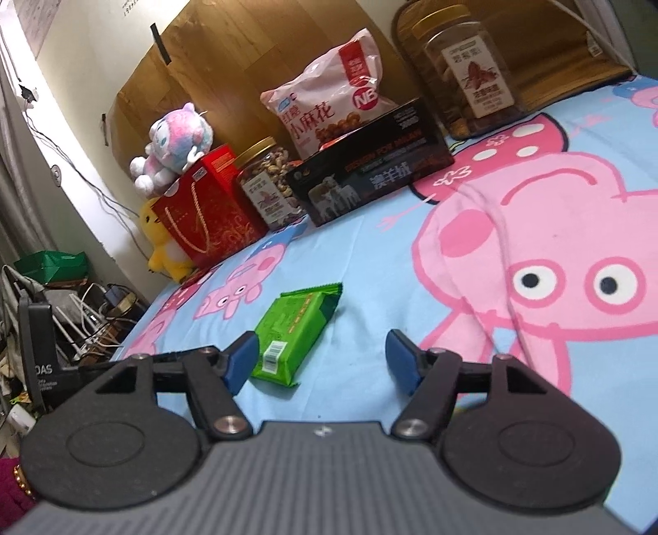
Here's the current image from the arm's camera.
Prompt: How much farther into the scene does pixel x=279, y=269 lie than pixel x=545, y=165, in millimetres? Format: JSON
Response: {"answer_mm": 170}

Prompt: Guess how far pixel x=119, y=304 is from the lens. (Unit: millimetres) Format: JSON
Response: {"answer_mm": 773}

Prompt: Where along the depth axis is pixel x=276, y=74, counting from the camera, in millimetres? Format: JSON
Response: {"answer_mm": 513}

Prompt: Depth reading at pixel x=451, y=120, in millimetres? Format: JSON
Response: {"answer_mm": 468}

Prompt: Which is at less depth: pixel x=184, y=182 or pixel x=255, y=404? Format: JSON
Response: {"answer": "pixel x=255, y=404"}

